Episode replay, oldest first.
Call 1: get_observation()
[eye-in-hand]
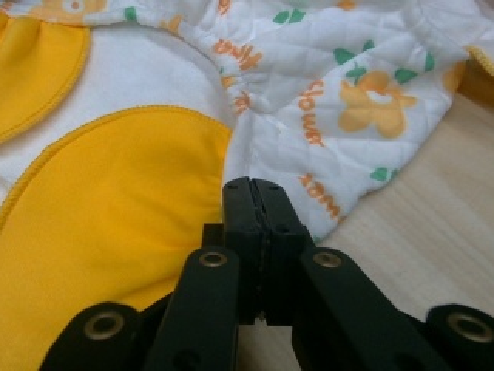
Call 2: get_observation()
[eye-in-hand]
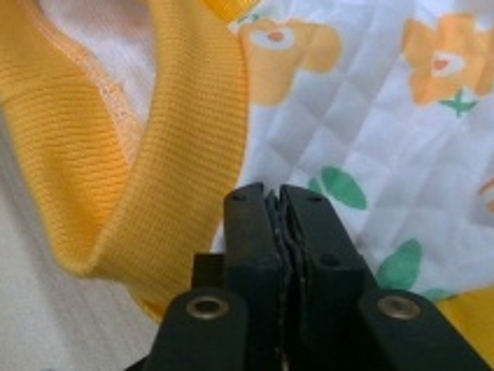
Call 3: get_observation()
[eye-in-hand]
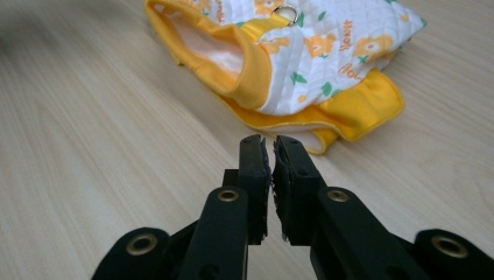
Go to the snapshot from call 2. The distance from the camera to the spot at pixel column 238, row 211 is 3.4 inches.
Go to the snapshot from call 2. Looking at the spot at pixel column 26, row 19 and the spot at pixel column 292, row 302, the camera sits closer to the spot at pixel column 292, row 302.
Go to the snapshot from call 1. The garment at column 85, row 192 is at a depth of 3.6 inches.
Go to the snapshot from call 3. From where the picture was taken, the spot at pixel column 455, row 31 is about 9.1 inches away.
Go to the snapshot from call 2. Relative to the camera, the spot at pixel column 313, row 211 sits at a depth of 3.4 inches.
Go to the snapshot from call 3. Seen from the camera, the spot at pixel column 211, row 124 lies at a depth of 7.6 inches.
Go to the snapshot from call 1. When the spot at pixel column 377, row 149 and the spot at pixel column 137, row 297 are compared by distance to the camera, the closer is the spot at pixel column 137, row 297.
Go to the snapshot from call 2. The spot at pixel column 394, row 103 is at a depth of 4.1 inches.
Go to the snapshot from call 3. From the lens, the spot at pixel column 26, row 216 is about 6.6 inches away.
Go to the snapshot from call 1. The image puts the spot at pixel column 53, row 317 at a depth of 3.0 inches.
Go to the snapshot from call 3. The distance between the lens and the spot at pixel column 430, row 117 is 7.3 inches.
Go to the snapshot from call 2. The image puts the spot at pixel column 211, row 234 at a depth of 3.7 inches.
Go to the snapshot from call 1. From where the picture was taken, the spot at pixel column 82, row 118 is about 4.5 inches away.
